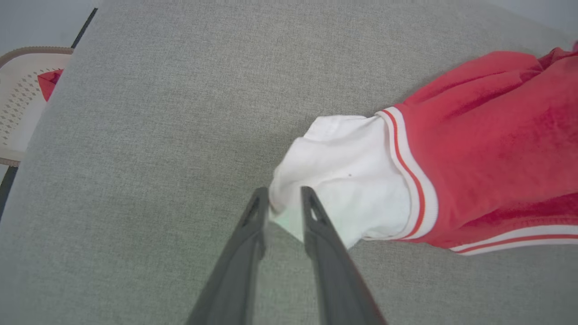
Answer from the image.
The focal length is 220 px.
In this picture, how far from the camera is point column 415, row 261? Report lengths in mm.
181 millimeters.
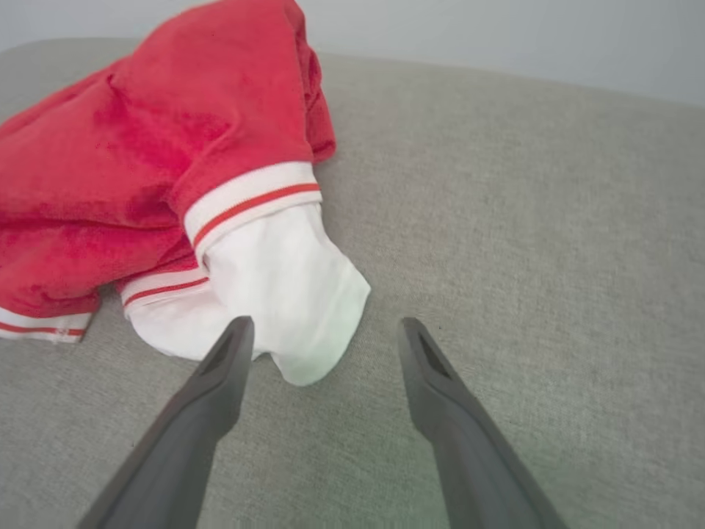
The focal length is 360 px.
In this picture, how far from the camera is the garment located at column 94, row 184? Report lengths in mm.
146 millimeters.
